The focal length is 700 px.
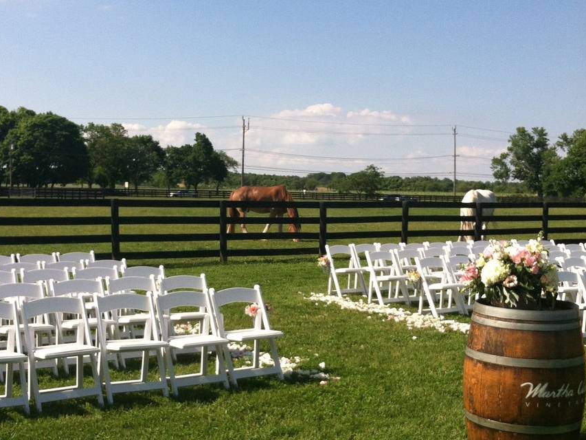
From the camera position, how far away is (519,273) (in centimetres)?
471

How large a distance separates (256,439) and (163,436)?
0.66 meters

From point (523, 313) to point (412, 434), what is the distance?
1.30m

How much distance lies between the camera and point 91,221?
15.2 meters

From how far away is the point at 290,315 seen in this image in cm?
969

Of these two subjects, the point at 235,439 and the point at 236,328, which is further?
the point at 236,328

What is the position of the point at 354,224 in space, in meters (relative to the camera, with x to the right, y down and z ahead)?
(2.80, 0.21, 32.27)

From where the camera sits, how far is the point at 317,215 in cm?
3590

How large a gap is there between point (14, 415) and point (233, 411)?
1674 mm

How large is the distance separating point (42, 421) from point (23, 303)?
990 millimetres

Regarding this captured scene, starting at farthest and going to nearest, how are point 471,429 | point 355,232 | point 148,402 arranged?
point 355,232 → point 148,402 → point 471,429

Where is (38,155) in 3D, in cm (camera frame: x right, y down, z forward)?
(-2893, -729, 7920)

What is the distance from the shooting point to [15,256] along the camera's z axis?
1211 centimetres

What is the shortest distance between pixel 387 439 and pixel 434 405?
35.4 inches

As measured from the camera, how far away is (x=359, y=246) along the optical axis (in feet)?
39.1

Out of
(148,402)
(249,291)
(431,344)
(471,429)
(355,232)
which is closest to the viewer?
(471,429)

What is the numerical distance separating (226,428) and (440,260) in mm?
6324

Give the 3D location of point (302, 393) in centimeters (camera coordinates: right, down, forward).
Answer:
(8, 148, 601)

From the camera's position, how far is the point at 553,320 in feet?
14.4

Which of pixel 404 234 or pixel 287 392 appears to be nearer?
pixel 287 392

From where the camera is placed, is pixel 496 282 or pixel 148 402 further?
pixel 148 402

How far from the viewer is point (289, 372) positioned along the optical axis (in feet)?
21.7

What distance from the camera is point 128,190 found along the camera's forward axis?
6481 cm
